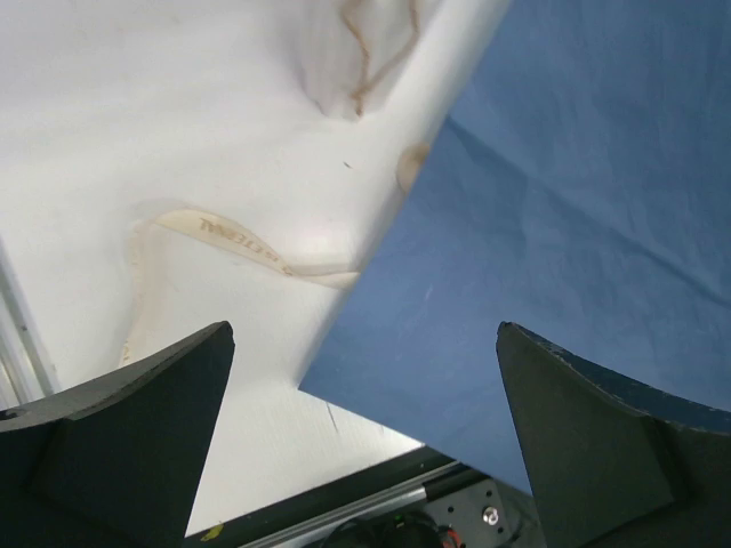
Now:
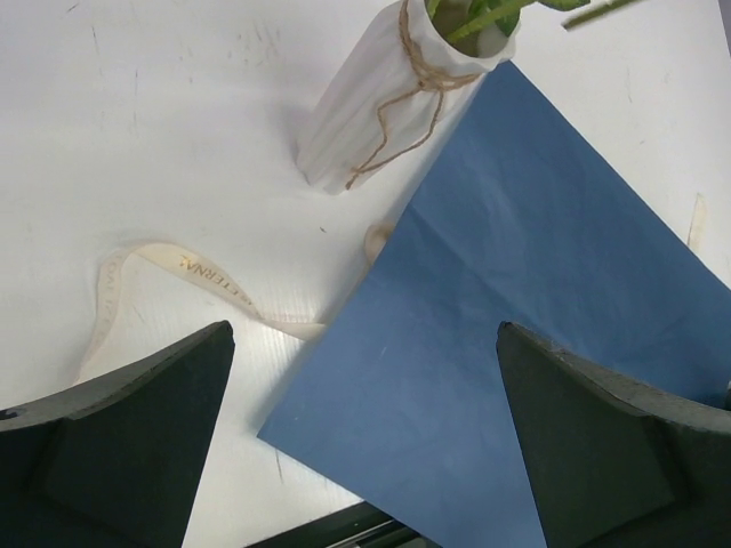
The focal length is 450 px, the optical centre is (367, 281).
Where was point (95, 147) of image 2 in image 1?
[95, 119]
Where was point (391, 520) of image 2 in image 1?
[456, 461]
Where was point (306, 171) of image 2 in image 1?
[318, 99]
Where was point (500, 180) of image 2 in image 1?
[573, 59]
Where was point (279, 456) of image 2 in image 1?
[327, 405]
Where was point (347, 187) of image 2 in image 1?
[359, 113]
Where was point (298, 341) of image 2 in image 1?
[333, 291]
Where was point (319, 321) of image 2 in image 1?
[353, 268]
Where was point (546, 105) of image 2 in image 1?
out of view
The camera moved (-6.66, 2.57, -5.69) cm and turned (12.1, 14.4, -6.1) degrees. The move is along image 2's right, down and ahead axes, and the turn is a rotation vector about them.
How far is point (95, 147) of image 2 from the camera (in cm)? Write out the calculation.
Same point in image 1: (95, 119)
Lens distortion: small
With the camera's turn undone = (95, 119) rotated by (-12.1, -14.4, 6.1) degrees = (-46, 161)
Disparity in x = -46 − 95 = -141 px
Pixels from centre = -46 − 367 = -413 px
Depth = (focal length × move right − pixels from centre × move ahead) ÷ disparity = (450 × (-6.66) − (-413) × (-5.69)) ÷ (-141) = (-2997 − 2349.97) ÷ (-141) = -5346.97 ÷ (-141) = 37.9 cm
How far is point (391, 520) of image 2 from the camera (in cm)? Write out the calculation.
Same point in image 1: (456, 461)
Lens distortion: small
With the camera's turn undone = (456, 461) rotated by (-12.1, -14.4, 6.1) degrees = (318, 584)
Disparity in x = 318 − 391 = -73 px
Pixels from centre = 318 − 367 = -49 px
Depth = (focal length × move right − pixels from centre × move ahead) ÷ disparity = (450 × (-6.66) − (-49) × (-5.69)) ÷ (-73) = (-2997 − 278.81) ÷ (-73) = -3275.81 ÷ (-73) = 44.9 cm
